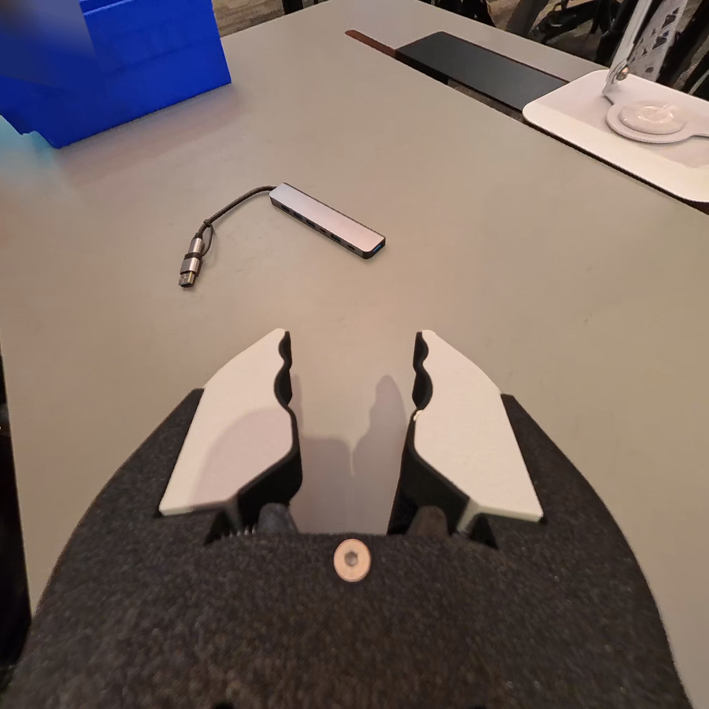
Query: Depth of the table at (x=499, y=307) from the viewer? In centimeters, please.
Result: 24.1
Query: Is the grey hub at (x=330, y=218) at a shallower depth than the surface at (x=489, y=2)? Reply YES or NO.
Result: YES.
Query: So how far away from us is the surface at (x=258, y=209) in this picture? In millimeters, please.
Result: 319
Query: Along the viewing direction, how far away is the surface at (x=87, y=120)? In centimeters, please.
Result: 39.8
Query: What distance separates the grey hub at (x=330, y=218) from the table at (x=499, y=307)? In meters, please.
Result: 0.177
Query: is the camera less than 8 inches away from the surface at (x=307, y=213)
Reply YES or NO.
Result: NO.
